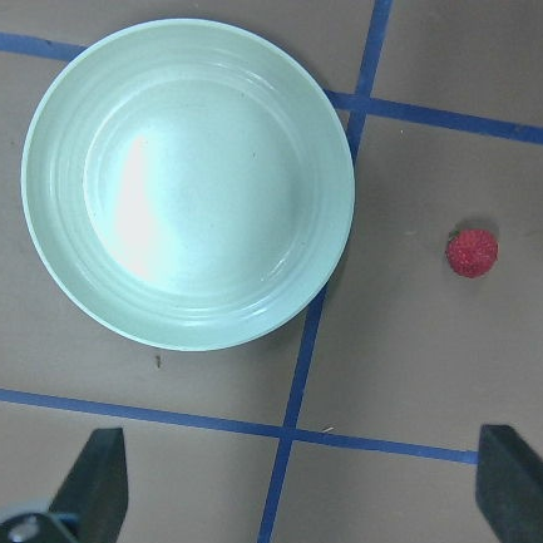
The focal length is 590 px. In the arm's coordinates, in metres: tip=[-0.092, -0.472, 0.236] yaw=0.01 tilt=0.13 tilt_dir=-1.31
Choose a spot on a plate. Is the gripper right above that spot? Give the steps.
Plate: at (188, 182)
Where the gripper would land: (271, 240)
Error right in the image ≈ -0.052 m
Error up in the image ≈ 0.039 m
Image right, in the arm's axes = (cos(yaw), sin(yaw)) = (cos(0.01), sin(0.01)) = (1.000, 0.010)
Image up, in the arm's axes = (-sin(yaw), cos(yaw)) = (-0.010, 1.000)
Move = error right · image right + error up · image up = -0.052 · (1.000, 0.010) + 0.039 · (-0.010, 1.000) = (-0.052, 0.038) m
Target = tip + move = (-0.092, -0.472) + (-0.052, 0.038) = (-0.144, -0.434) m
Length of the move = √((-0.052)² + 0.038²) = 0.064 m
Lined up (within 0.02 m)? 0.064 ≥ 0.02, so no
